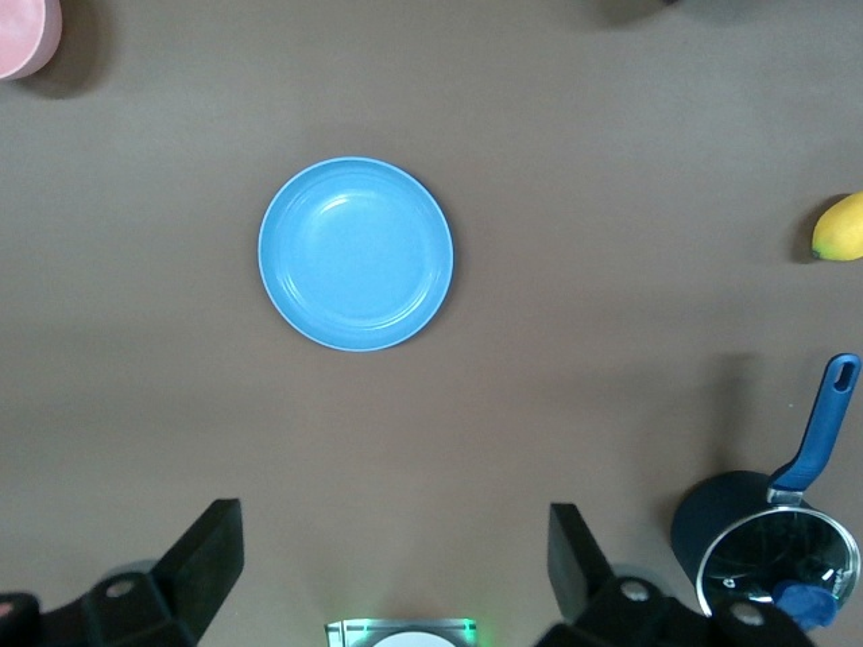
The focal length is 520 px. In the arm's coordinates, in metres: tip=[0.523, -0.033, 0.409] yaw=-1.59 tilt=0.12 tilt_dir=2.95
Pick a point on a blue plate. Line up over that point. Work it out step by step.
Blue plate: at (355, 243)
Spot straight below the gripper: (428, 295)
Gap right in the image ≈ -0.075 m
Gap up in the image ≈ 0.056 m
Image right, in the arm's axes = (cos(yaw), sin(yaw)) = (cos(-1.59), sin(-1.59)) = (-0.019, -1.000)
Image up, in the arm's axes = (-sin(yaw), cos(yaw)) = (1.000, -0.019)
Move = gap right × image right + gap up × image up = -0.075 × (-0.019, -1.000) + 0.056 × (1.000, -0.019) = (0.057, 0.074) m
Target = tip + move = (0.523, -0.033) + (0.057, 0.074) = (0.580, 0.041) m
Distance to move = √(0.057² + 0.074²) = 0.093 m
Lined up before moving (within 0.02 m)? 0.093 ≥ 0.02, so no
